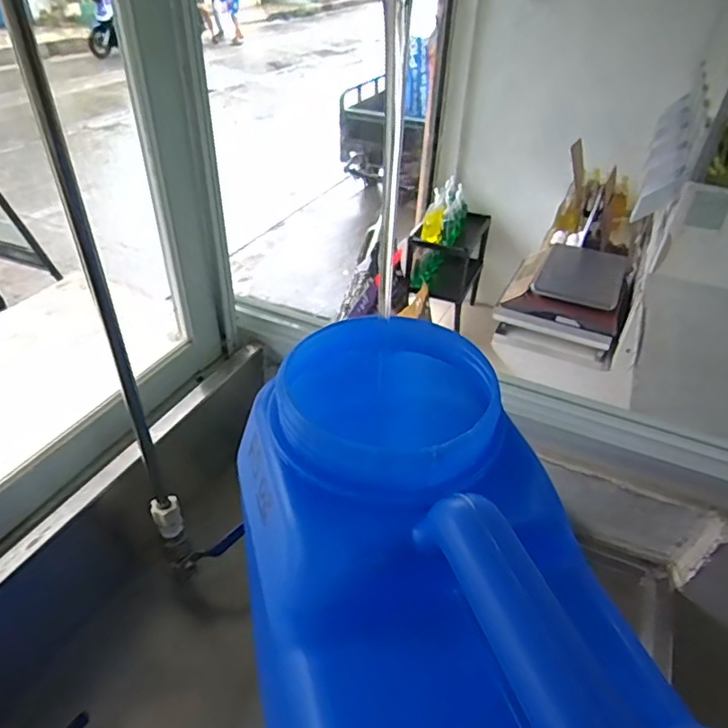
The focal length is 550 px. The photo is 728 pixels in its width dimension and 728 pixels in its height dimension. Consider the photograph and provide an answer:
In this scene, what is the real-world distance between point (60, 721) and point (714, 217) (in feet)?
4.30

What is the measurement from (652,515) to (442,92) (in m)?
1.94

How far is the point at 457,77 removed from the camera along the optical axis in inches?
82.71

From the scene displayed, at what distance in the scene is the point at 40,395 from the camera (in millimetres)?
732

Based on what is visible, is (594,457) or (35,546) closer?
(35,546)

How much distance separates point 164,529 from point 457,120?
202.1cm

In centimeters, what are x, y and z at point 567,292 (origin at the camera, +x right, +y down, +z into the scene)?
(51.9, -17.7, 138.2)

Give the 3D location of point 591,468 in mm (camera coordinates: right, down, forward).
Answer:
(272, 126, 629)

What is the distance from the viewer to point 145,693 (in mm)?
547

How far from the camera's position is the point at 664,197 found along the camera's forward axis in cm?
123.0

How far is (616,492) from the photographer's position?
0.62 m

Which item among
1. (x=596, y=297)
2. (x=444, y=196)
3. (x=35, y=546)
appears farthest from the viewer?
(x=444, y=196)

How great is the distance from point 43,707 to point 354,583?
45.9 cm

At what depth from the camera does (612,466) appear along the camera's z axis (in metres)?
0.62

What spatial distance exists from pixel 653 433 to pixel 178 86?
629mm

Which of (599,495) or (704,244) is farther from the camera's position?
(704,244)

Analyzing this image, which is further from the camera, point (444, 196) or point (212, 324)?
point (444, 196)

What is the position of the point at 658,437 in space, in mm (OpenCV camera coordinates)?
(333, 84, 596)

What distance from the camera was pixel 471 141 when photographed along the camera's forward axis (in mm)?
2201

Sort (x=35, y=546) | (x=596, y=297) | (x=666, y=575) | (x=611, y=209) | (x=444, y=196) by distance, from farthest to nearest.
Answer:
(x=444, y=196) → (x=611, y=209) → (x=596, y=297) → (x=666, y=575) → (x=35, y=546)

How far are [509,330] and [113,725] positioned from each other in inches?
48.56

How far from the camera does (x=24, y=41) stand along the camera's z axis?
327 millimetres

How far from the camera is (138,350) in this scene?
0.81m
